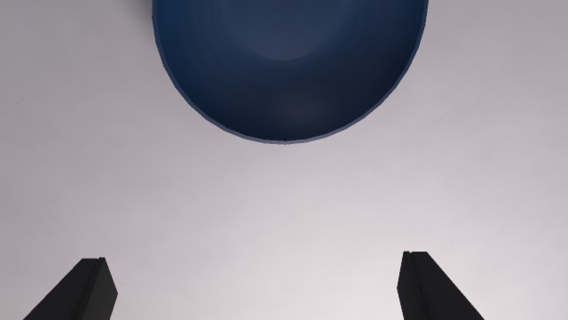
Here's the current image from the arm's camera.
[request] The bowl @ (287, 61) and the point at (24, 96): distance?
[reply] 7.7 in.
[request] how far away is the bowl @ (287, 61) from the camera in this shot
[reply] 14.8 in.
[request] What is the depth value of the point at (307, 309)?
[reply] 20.7 in.
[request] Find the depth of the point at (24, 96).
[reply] 14.1 in.
